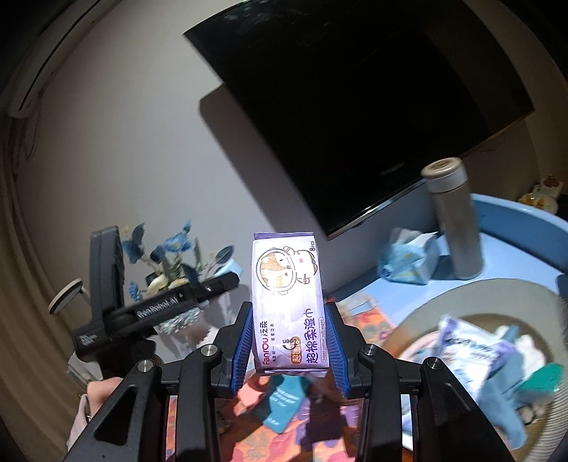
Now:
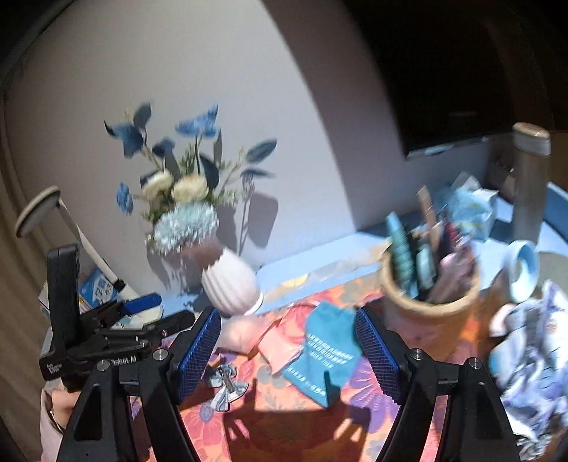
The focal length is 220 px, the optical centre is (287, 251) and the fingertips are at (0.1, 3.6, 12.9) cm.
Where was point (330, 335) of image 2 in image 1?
[286, 384]
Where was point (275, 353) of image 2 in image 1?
[248, 398]
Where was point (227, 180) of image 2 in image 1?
[205, 277]
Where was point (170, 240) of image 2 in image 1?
[170, 323]
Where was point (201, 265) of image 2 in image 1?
[194, 341]
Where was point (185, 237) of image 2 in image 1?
[180, 321]
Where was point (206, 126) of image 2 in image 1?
[183, 241]
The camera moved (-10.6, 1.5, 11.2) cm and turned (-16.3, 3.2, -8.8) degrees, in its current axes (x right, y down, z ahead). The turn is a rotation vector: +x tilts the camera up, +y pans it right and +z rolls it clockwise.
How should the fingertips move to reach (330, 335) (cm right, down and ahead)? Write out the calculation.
Match in image 1: (286, 384)
Lens distortion: too large to triangulate
Depth ≈ 26.5 cm
Right of the camera ≈ 5.6 cm
Down from the camera ≈ 10.9 cm
From the fingertips = (right, down, depth) - fingertips = (5.6, 10.9, 26.5) - (0.1, 3.6, 12.9) = (5.5, 7.3, 13.6) cm
Between the fingers? no
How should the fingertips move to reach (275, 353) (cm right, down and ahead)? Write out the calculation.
Match in image 1: (248, 398)
Lens distortion: too large to triangulate
Depth ≈ 26.6 cm
Right of the camera ≈ -1.5 cm
Down from the camera ≈ 13.3 cm
From the fingertips = (right, down, depth) - fingertips = (-1.5, 13.3, 26.6) - (0.1, 3.6, 12.9) = (-1.6, 9.7, 13.7) cm
Between the fingers? no
